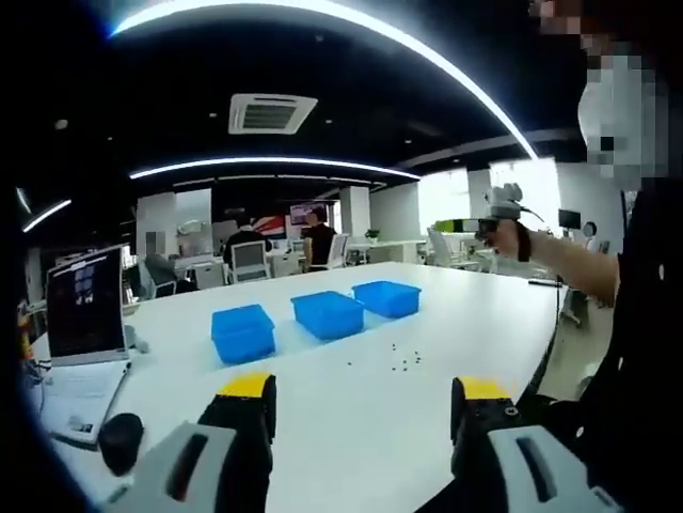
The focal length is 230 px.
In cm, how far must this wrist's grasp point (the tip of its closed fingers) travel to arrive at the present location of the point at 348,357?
25.5

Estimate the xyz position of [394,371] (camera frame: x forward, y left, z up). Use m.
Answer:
(0.314, -0.056, -0.141)

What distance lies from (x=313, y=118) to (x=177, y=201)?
2.763 m

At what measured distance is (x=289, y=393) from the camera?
0.873 ft

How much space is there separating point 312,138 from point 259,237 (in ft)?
5.746

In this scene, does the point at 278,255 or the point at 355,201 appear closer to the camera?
the point at 278,255

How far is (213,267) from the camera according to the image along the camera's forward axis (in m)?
2.653

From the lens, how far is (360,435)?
19.5cm

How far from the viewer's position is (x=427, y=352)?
1.178 feet

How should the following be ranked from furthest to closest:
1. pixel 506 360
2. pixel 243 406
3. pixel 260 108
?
pixel 260 108, pixel 506 360, pixel 243 406

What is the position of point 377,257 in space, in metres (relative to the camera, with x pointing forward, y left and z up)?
(4.730, -0.426, 0.419)

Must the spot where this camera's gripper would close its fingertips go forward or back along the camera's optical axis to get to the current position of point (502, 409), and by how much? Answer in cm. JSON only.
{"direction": "back", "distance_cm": 5.7}

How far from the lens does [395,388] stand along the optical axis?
0.894 ft

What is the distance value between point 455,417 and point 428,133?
390.0cm

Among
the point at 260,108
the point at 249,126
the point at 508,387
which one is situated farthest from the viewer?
the point at 249,126

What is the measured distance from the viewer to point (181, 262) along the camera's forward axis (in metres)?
2.884

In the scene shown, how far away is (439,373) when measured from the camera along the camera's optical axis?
0.295 m

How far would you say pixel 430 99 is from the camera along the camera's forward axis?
6.604 ft

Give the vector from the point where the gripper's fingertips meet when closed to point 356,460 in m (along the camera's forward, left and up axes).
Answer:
(0.037, -0.003, -0.122)

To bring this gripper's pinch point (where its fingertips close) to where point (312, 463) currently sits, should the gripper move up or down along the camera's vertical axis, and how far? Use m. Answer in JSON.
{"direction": "down", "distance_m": 0.126}

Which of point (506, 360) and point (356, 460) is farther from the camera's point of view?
point (506, 360)

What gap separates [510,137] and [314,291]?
407.8 cm

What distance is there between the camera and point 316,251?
96.78 inches

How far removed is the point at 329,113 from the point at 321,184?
2.953 m

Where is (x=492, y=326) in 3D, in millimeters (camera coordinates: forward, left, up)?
(421, -296, -108)

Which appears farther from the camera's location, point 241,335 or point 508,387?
point 241,335

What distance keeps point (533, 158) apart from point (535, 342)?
15.835 ft
